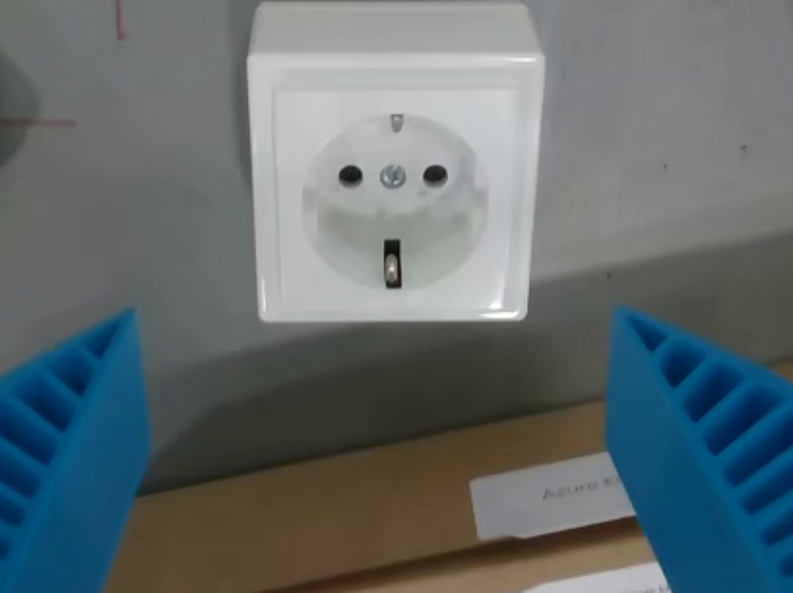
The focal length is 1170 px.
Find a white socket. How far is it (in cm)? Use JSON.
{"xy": [392, 111], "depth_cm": 24.1}
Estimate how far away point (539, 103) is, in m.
0.24
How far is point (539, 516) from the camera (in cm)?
28.3
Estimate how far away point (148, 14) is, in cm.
27.9
